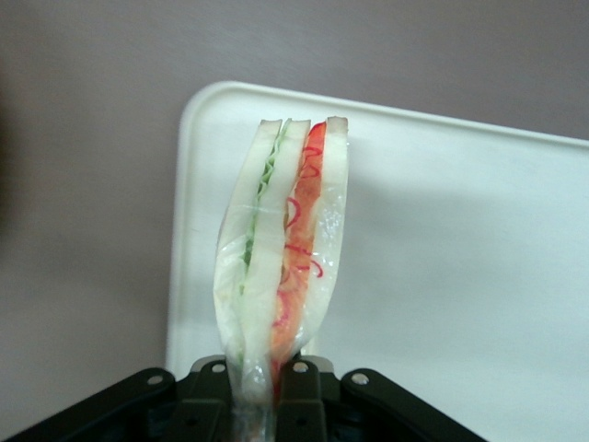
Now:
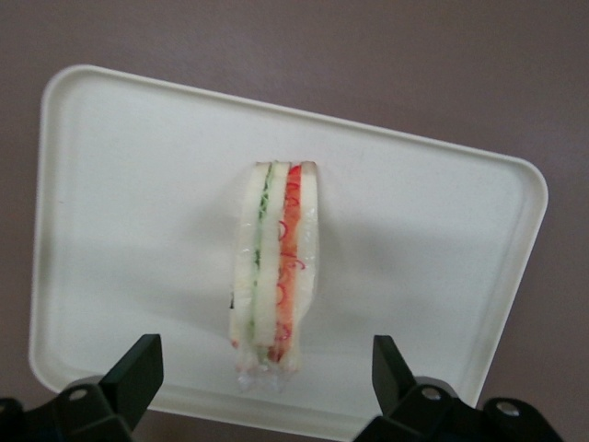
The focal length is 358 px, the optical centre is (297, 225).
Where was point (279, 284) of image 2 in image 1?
moved
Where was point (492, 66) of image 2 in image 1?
out of view
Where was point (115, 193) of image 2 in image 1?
hidden
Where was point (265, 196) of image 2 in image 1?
moved
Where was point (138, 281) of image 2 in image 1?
hidden
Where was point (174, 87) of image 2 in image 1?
[329, 101]
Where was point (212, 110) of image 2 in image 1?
[370, 125]
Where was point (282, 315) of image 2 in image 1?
moved
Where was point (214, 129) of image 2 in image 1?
[372, 146]
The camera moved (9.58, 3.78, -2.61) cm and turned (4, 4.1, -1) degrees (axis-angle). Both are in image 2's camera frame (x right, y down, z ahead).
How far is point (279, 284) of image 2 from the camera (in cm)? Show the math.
Match in image 1: it moved, so can't triangulate
Depth: about 22.7 cm
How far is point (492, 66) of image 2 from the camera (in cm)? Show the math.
Match in image 1: out of view, so can't triangulate
Depth: about 26.3 cm
